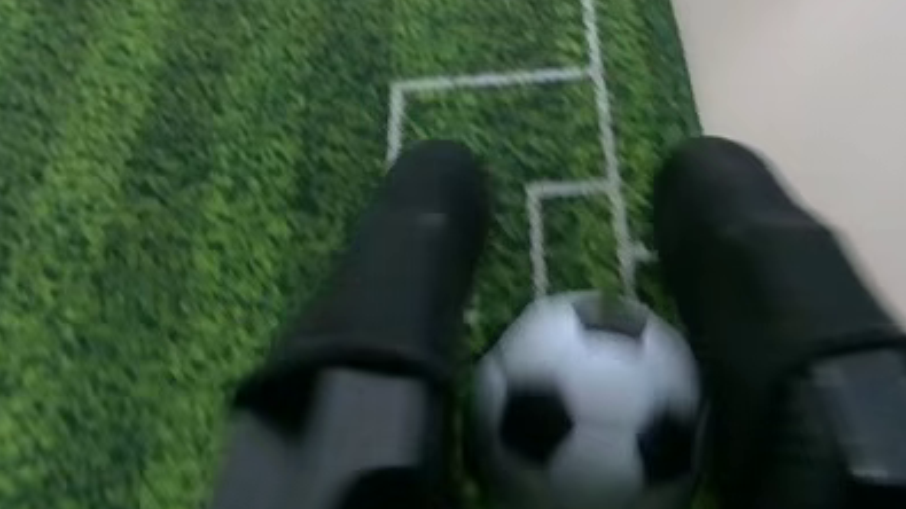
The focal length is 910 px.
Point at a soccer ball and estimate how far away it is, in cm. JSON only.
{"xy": [586, 402], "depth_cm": 7.5}
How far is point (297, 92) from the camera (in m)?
0.138
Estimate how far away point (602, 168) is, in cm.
12.4
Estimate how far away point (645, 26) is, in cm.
14.2
